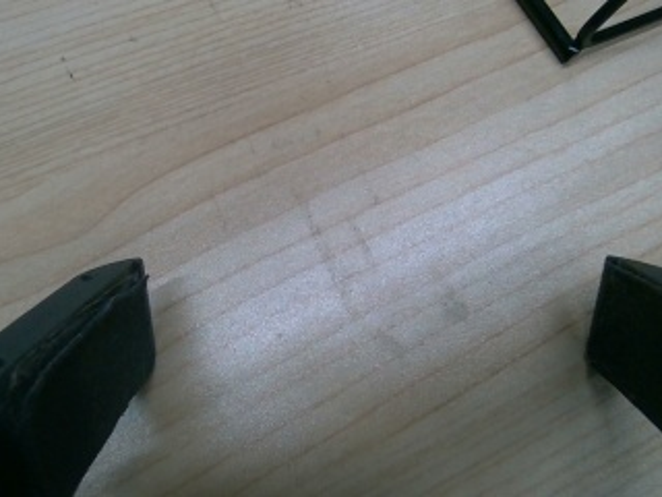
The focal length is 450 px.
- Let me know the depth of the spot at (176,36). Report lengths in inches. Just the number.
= 4.9
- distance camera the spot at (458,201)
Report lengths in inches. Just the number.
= 4.4
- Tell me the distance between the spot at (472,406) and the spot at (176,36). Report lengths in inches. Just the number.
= 4.8
